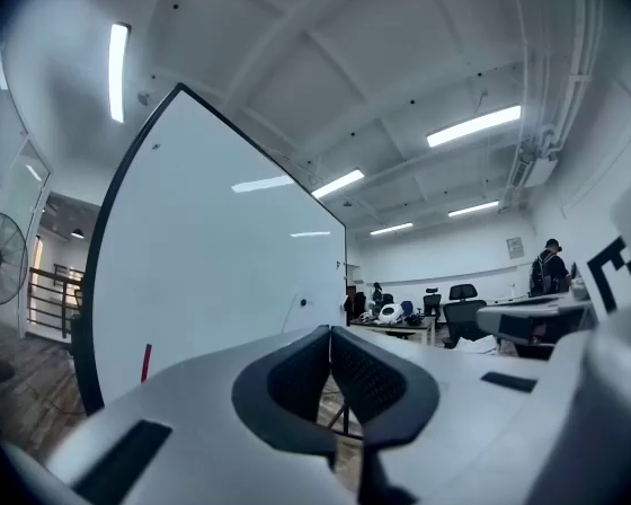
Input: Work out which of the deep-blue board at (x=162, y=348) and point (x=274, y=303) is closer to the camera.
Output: Not in frame.
